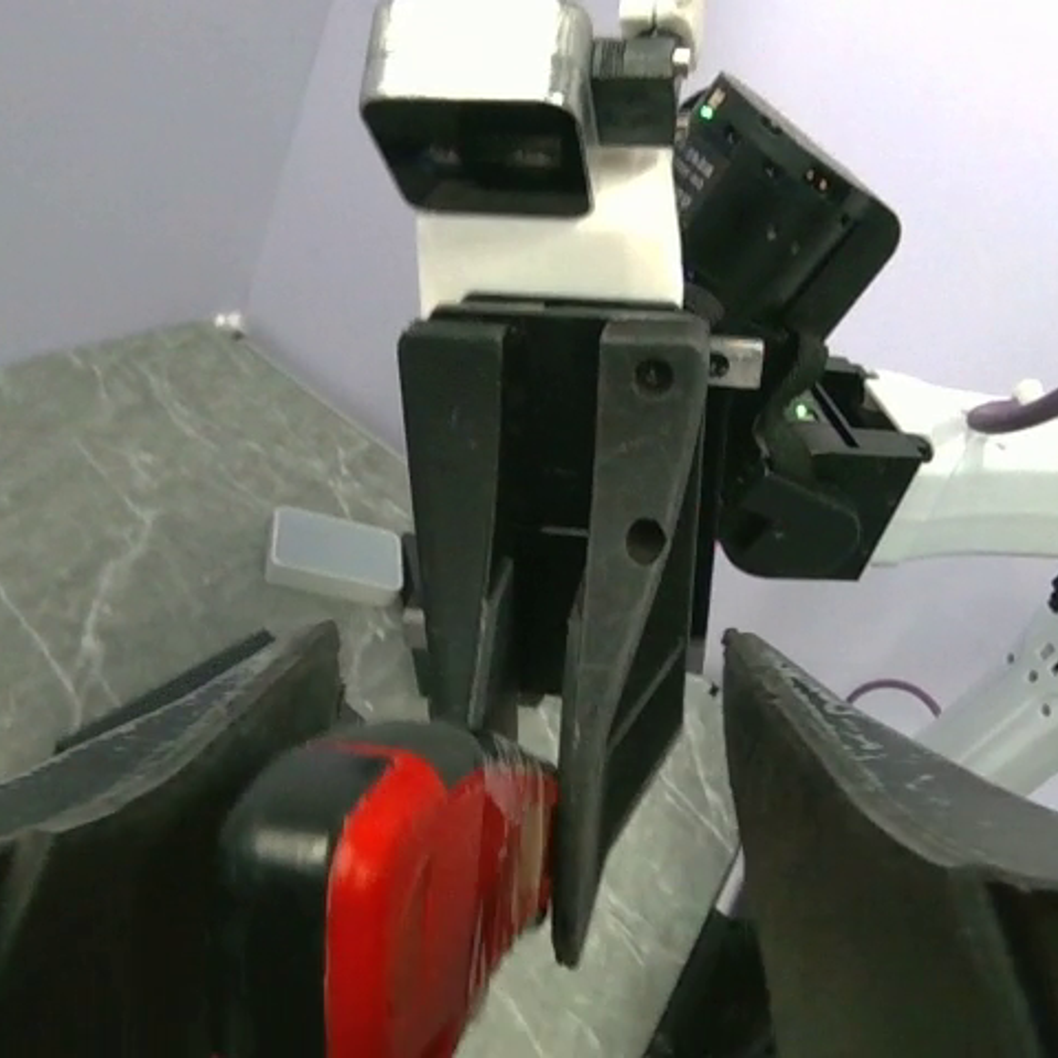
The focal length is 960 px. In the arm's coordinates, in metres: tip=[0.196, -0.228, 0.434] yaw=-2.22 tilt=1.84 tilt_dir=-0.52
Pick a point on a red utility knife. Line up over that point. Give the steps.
Red utility knife: at (366, 1001)
Spot straight below the gripper: below the picture
Gap right in the picture ≈ -0.018 m
Gap up in the picture ≈ -0.070 m (measured in the arm's xy plane; from this camera angle, the point appears above the landing spot)
Picture right, in the arm's axes = (cos(yaw), sin(yaw)) = (cos(-2.22), sin(-2.22)) = (-0.605, -0.797)
Picture up, in the arm's axes = (-sin(yaw), cos(yaw)) = (0.797, -0.605)
Move = gap right × picture right + gap up × picture up = -0.018 × (-0.605, -0.797) + (-0.070) × (0.797, -0.605) = (-0.045, 0.057) m
New position = tip + move = (0.196, -0.228) + (-0.045, 0.057) = (0.151, -0.171) m
Distance to move = √((-0.045)² + 0.057²) = 0.073 m
Already lined up (within 0.02 m)? 0.073 ≥ 0.02, so no
